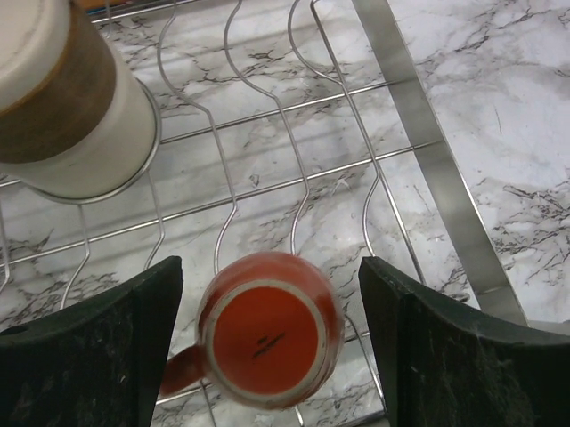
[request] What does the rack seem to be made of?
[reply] The rack seems to be made of metal wire.
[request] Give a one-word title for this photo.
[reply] Dishrack
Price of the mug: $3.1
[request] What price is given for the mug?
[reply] $3.1
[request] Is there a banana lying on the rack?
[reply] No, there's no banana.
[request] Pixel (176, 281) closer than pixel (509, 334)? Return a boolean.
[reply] False
